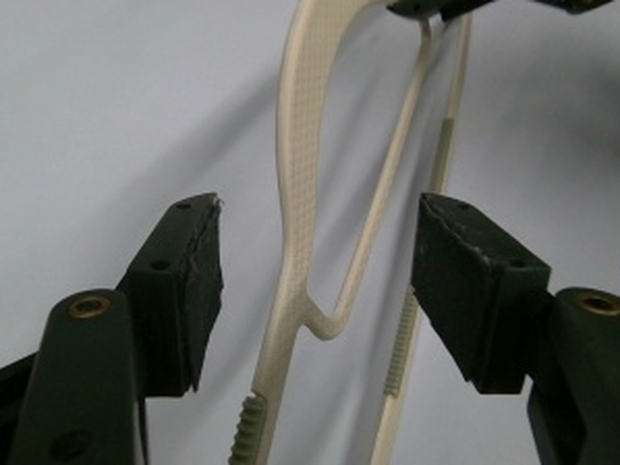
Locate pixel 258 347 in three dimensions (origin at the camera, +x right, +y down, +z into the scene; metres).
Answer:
(-0.021, 0.046, 0.180)

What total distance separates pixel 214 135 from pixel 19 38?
109mm

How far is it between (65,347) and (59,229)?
0.449 feet

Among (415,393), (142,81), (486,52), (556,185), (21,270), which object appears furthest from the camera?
(486,52)

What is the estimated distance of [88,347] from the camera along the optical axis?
0.062 meters

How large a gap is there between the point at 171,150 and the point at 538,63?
0.269 meters

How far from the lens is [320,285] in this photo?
20.0 cm

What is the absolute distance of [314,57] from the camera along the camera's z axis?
0.384 ft

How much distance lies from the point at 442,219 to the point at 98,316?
0.068 meters

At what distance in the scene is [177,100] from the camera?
0.225 m

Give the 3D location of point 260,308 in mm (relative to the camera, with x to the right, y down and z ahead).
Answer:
(-21, 32, 188)

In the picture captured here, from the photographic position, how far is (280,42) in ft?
0.867

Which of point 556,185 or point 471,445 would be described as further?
point 556,185

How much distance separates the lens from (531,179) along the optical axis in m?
0.269

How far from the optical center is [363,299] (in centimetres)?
20.3

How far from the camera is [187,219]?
0.306 feet

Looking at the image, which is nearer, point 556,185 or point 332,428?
point 332,428

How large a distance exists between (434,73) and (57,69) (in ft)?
0.710

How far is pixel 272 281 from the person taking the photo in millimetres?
195

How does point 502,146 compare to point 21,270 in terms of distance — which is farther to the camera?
point 502,146

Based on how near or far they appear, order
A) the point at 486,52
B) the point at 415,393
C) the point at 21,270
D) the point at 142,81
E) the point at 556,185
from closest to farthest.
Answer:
the point at 21,270 → the point at 415,393 → the point at 142,81 → the point at 556,185 → the point at 486,52

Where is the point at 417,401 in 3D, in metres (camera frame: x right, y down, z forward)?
(0.045, 0.070, 0.189)

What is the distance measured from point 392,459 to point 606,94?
0.306 meters
